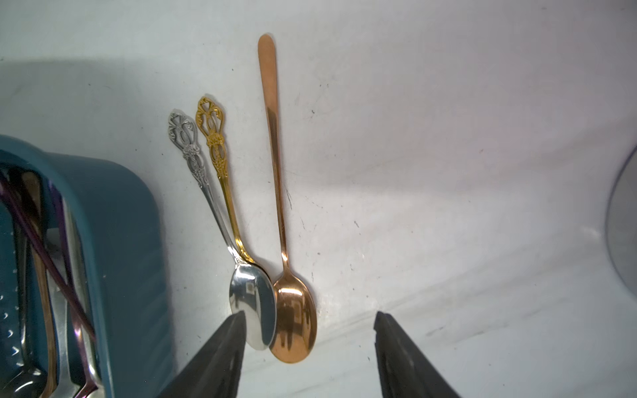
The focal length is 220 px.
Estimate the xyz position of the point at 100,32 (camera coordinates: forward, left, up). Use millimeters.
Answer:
(154, 145, 108)

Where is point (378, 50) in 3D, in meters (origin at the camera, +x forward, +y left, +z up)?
(0.147, -0.045, 0.091)

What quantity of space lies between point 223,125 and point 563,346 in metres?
0.295

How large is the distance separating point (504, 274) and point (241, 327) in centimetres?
18.6

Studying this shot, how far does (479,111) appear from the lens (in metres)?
0.149

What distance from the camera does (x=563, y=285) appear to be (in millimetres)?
162

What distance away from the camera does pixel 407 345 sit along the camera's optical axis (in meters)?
0.075

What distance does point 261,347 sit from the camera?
0.177 m

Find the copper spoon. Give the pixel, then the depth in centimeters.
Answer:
(274, 155), 15.8 centimeters

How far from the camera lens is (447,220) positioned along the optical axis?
0.523 ft

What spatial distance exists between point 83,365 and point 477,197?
0.323m

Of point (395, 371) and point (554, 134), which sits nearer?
point (395, 371)

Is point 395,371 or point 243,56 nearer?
point 395,371

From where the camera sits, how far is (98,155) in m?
0.165

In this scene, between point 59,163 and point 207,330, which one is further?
point 207,330

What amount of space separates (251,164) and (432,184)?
0.422 feet

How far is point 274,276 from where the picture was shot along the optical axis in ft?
0.560

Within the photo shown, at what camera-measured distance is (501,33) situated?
14.2 centimetres
